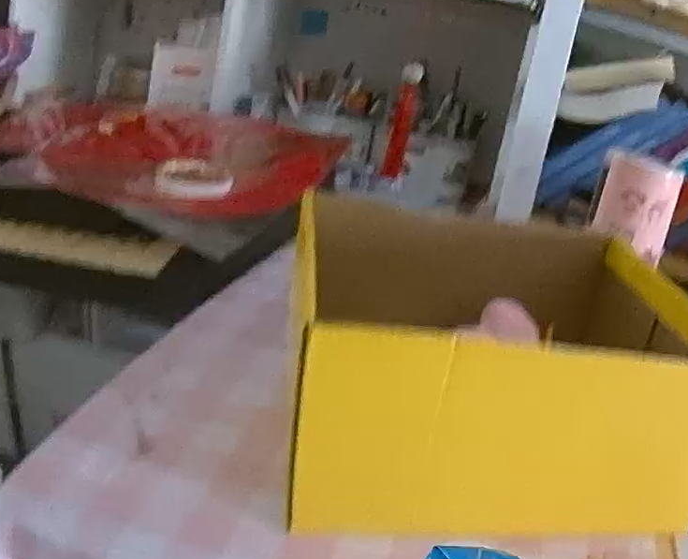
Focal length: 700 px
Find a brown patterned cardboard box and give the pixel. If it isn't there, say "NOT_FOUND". NOT_FOUND
